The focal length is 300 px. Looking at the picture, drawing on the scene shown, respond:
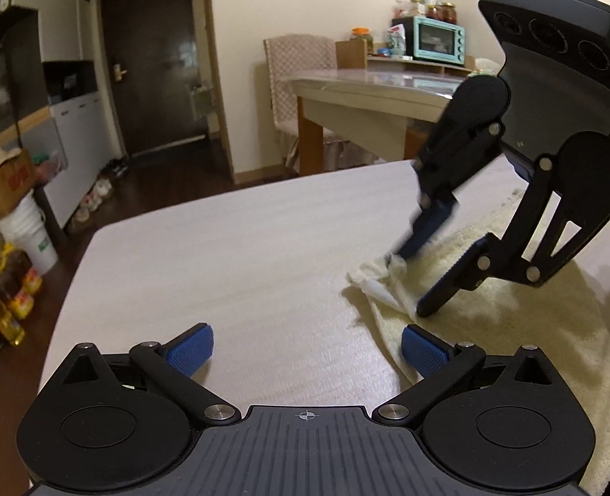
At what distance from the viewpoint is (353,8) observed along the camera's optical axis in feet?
4.658

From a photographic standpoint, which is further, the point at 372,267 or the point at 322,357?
the point at 372,267

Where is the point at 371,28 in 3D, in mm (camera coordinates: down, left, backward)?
(-1451, -434, -1524)

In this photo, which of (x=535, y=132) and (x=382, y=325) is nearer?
(x=535, y=132)

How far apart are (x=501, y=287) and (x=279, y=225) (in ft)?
0.629

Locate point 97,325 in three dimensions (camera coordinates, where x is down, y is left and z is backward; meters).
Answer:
(0.056, 0.151, -0.171)

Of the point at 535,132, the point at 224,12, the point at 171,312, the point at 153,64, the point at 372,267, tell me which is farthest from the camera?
the point at 153,64

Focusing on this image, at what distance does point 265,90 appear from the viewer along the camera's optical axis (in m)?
1.624

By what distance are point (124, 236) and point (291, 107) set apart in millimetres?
1491

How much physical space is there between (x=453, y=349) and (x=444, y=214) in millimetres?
91

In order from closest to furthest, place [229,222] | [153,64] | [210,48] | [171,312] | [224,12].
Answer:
[171,312] → [229,222] → [224,12] → [210,48] → [153,64]

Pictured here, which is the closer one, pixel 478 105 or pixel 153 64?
pixel 478 105

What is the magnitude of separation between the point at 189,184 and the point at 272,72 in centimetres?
98.5

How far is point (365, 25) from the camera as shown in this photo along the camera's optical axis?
1506mm

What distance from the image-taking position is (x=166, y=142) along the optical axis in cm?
285.1

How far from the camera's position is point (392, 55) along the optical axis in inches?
58.34

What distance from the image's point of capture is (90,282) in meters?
0.210

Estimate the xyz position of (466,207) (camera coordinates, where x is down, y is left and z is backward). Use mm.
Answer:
(-43, -169, -274)

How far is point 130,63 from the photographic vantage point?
7.302 ft

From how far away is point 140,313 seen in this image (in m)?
0.182

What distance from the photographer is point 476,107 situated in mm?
133

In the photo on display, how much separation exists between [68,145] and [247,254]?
7.505ft

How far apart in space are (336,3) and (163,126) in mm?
2205
